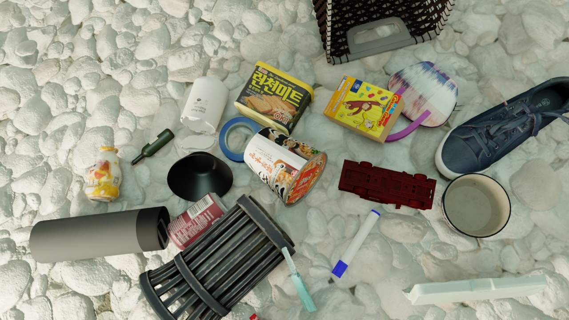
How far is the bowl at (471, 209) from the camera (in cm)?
74.6
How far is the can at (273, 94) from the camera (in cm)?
82.5
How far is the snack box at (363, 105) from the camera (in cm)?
79.4
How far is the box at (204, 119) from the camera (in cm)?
82.5
